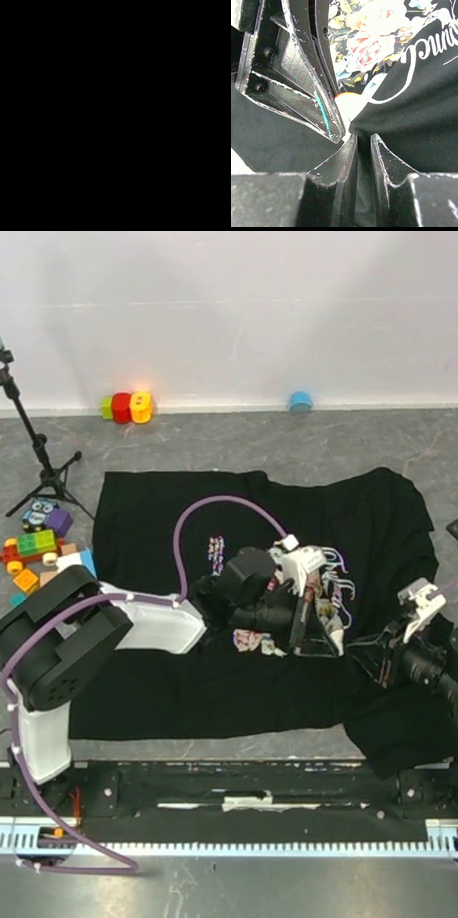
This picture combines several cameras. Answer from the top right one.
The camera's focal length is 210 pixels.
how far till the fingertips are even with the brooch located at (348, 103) 2.1 centimetres
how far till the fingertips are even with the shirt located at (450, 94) 4.8 centimetres
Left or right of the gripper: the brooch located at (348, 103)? left
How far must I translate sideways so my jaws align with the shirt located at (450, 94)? 7.7 centimetres to the right
